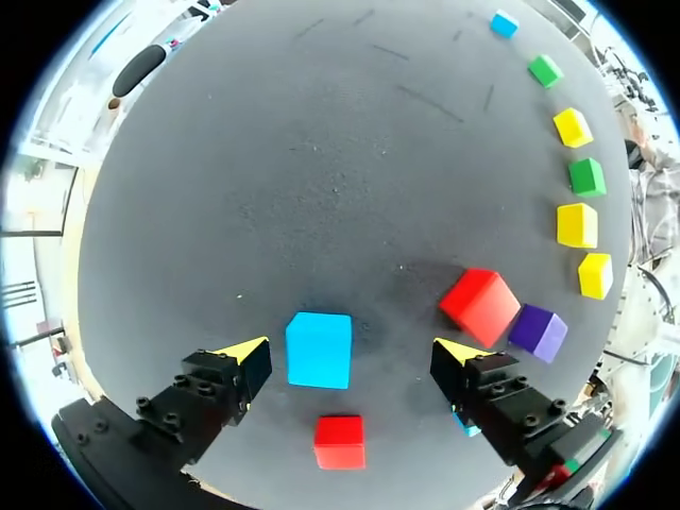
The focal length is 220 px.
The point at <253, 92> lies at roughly 4.6 inches from the camera.
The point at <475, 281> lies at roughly 4.2 inches from the camera.
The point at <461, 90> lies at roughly 4.6 inches from the camera.
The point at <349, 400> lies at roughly 5.0 inches from the camera.
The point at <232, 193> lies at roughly 4.7 inches from the camera.
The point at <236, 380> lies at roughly 2.7 inches from the camera.
